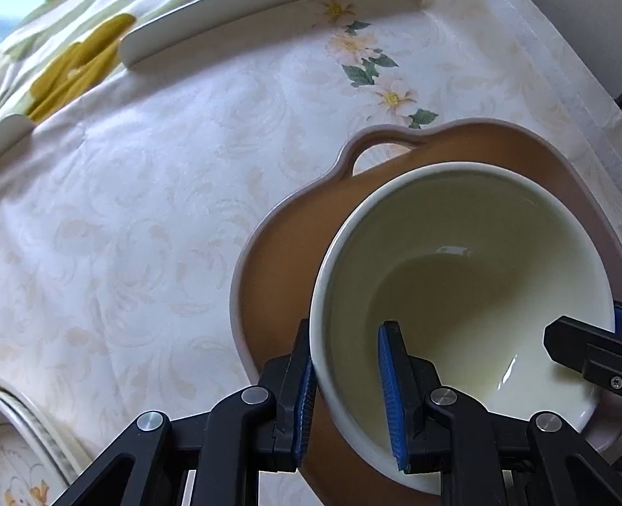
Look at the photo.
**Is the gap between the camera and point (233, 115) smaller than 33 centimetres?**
yes

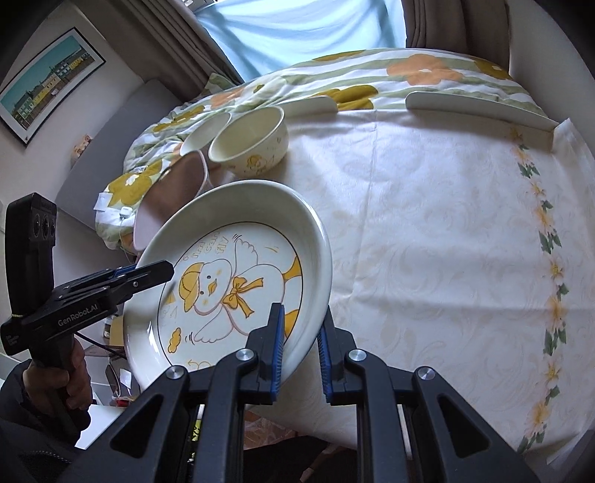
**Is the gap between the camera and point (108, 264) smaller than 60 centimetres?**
no

